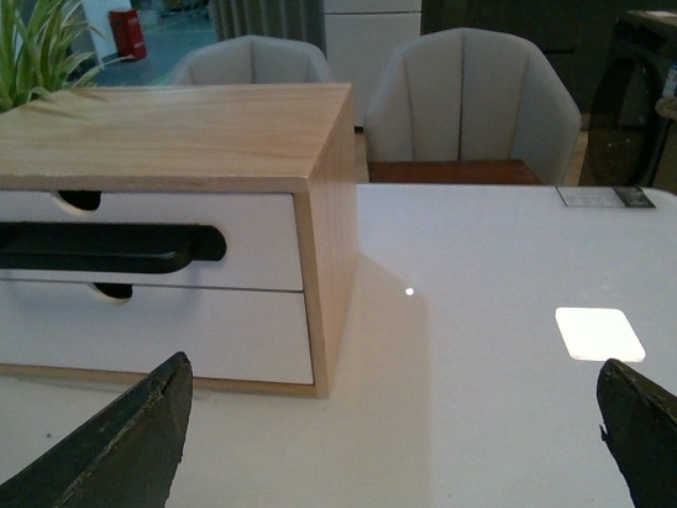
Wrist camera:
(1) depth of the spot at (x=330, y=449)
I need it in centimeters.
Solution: 40.2 cm.
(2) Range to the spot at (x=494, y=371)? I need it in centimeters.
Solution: 47.1 cm.
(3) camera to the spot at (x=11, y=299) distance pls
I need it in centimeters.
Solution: 42.4 cm.
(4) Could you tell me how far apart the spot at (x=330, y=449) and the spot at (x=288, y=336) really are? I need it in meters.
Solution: 0.100 m.
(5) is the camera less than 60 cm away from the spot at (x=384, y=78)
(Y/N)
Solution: N.
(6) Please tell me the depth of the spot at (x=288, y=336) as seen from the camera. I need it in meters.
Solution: 0.401 m.
